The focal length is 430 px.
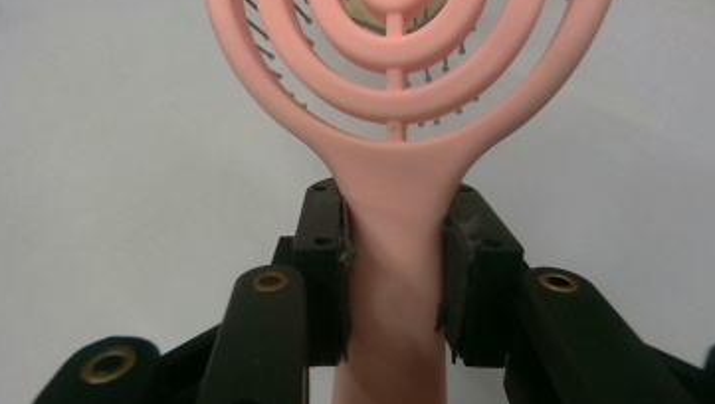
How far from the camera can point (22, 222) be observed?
214 millimetres

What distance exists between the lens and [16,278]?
19.7cm

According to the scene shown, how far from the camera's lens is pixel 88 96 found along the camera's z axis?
260mm

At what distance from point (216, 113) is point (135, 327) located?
0.123 meters

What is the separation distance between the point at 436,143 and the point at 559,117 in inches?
6.92

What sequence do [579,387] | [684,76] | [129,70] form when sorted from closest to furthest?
[579,387] < [684,76] < [129,70]

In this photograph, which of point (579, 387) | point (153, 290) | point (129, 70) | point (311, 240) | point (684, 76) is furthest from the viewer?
point (129, 70)

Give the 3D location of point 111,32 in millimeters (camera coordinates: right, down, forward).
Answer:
(-172, -119, 293)

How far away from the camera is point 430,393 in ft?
0.296

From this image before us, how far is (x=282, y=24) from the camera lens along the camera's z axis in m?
0.082

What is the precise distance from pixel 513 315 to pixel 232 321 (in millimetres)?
47

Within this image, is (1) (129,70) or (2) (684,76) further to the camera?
(1) (129,70)

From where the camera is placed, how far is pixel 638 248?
18.8cm

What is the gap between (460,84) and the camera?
0.078 metres

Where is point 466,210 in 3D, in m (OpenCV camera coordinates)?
(0.022, 0.002, 0.088)

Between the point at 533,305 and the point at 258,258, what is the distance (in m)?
0.148

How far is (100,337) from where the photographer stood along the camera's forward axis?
7.11 inches

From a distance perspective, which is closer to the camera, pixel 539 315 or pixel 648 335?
pixel 539 315

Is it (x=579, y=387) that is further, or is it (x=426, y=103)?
(x=426, y=103)

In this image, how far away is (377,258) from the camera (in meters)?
0.086

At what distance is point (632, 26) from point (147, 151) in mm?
296

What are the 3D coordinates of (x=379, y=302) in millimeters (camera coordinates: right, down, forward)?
(4, 20, 87)

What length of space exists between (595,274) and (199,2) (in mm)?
302
